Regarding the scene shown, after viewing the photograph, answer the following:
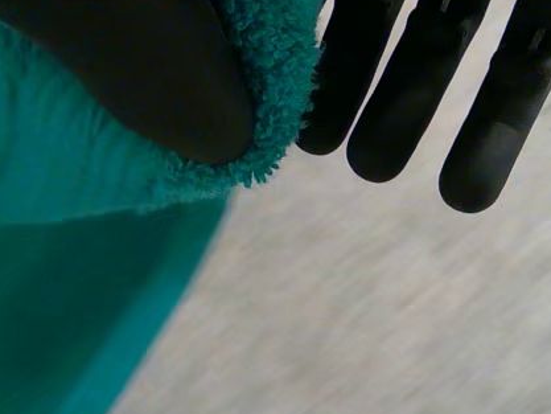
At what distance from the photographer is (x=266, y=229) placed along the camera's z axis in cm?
56.3

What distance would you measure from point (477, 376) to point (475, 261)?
0.418 feet

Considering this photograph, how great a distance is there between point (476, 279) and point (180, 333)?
33.2 cm

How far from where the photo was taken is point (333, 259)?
0.568 metres

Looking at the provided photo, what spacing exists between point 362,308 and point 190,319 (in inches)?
7.16

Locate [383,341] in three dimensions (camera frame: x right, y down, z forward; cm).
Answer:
(11.8, 14.6, 56.1)

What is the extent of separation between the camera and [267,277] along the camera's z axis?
1.824ft

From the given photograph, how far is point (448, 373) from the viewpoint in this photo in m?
0.564

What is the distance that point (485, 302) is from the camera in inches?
22.91

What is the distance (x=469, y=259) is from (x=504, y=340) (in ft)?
0.323

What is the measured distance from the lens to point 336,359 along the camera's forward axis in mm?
552

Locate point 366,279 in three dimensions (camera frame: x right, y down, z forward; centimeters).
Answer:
(10.1, 8.0, 56.9)

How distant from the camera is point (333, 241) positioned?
0.571 meters

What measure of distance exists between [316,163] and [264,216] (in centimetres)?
8.4

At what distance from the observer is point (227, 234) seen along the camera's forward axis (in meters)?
0.559

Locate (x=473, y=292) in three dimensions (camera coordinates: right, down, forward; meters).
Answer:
(0.226, 0.098, 0.582)

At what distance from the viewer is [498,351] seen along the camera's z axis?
575 millimetres

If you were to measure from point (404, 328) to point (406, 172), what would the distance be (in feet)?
0.576
